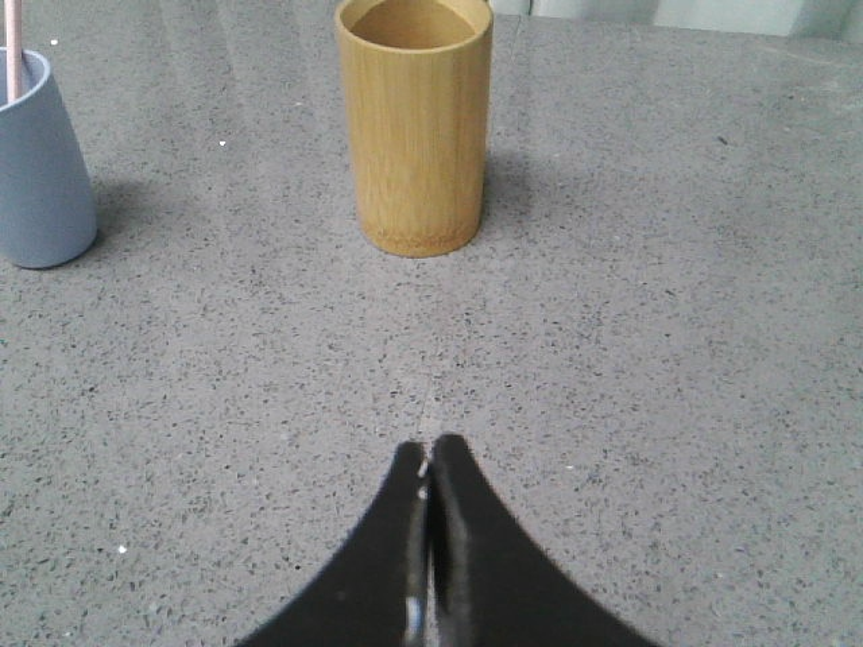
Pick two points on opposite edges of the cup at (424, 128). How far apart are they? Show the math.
Actual span ≈ 7.4 cm
Endpoints: (348, 128), (486, 128)
Apparent span = 486 - 348 = 138 px
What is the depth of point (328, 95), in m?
0.535
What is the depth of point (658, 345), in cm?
35.4
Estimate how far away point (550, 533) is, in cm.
28.2
